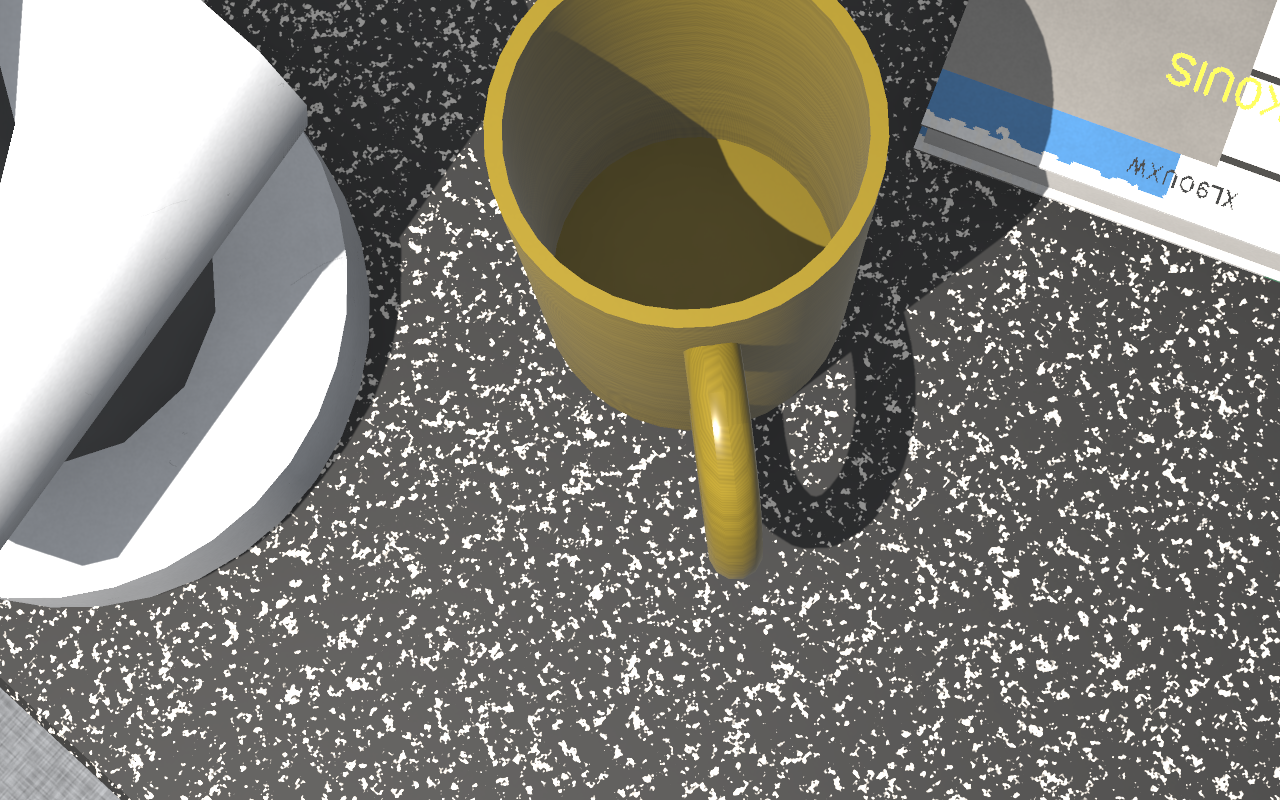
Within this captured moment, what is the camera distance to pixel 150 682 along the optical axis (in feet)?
1.444

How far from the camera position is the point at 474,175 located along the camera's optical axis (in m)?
0.455

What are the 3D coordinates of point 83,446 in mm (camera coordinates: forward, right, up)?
(405, -108, -9)

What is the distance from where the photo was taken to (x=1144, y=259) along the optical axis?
447 millimetres

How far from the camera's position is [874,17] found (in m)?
0.458

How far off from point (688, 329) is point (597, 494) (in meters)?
0.111

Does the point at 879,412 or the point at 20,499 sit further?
the point at 879,412

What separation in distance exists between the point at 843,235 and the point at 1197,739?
156 millimetres

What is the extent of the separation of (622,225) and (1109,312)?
105 millimetres

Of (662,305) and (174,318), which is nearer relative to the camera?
(174,318)

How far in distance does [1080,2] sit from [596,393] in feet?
0.427

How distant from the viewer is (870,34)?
0.457m

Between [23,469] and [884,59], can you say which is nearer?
[23,469]

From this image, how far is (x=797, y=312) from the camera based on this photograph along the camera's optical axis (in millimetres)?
352

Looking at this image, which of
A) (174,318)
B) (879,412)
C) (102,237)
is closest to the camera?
(102,237)

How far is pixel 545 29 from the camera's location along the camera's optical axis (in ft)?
1.148

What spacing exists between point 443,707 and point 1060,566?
132 mm

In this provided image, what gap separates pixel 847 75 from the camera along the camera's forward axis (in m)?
0.355

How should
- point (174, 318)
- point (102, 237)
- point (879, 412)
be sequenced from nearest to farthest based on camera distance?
point (102, 237)
point (174, 318)
point (879, 412)

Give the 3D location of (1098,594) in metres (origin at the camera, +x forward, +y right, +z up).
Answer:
(0.435, 0.095, -0.040)

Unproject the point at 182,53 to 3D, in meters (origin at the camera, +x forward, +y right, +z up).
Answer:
(0.322, -0.070, 0.053)

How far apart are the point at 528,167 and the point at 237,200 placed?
6.0 centimetres

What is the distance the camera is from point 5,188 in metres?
0.311
